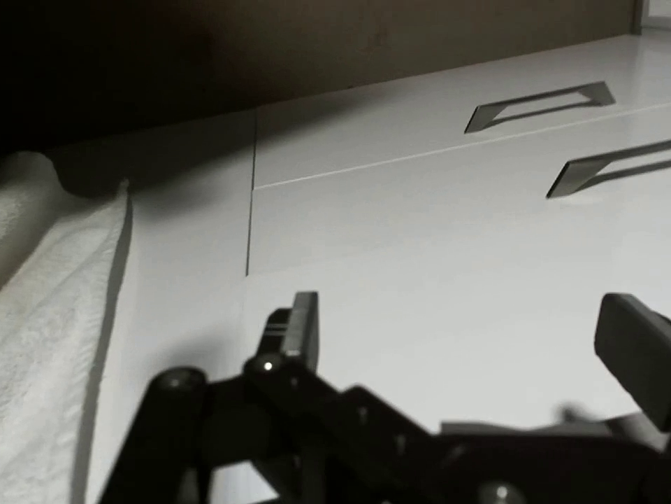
1. Which is further into the scene, the surface at (36,442) or the surface at (374,33)? Use a full sentence.
Between the surface at (36,442) and the surface at (374,33), the greater distance from the camera belongs to the surface at (374,33).
2. does the surface at (343,370) sit closer to the lens than the surface at (508,415) does
no
3. What's the range from the camera to the surface at (344,353)? Use a full sentence.
Seen from the camera, the surface at (344,353) lies at a depth of 12.4 inches.
